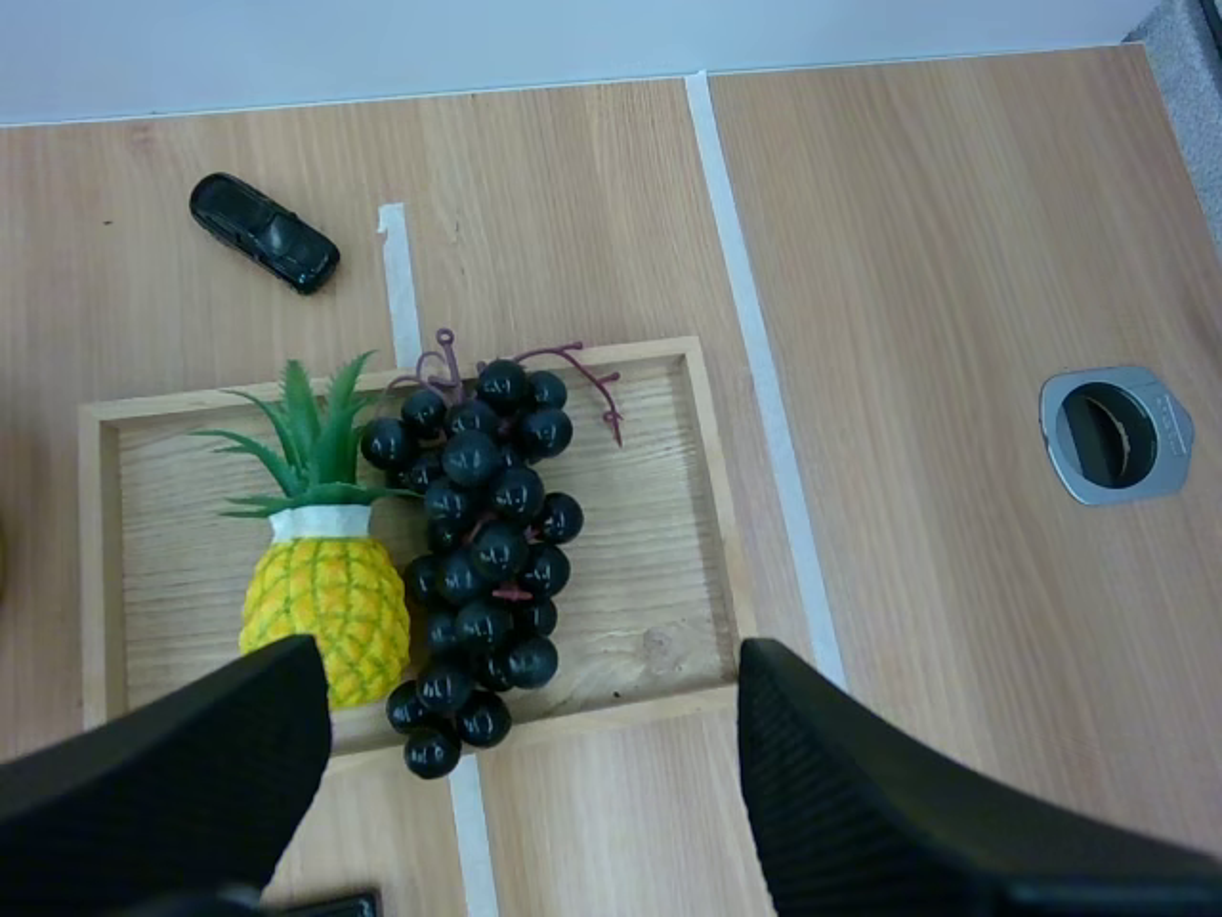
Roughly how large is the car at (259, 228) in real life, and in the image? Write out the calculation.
Real size: about 6.9 cm
Opposite edges: (197, 187), (329, 275)
Apparent size = sqrt((329 - 197)^2 + (275 - 187)^2) = 159 px
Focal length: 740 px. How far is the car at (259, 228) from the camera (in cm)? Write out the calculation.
Depth = focal length * real size / apparent size = 740 * 6.9 / 159 = 32.1 cm
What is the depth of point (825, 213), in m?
0.383
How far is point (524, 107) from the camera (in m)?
0.377
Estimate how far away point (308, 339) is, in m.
0.340
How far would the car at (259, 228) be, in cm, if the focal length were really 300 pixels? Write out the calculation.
Depth = focal length * real size / apparent size = 300 * 6.9 / 159 = 13.0 cm
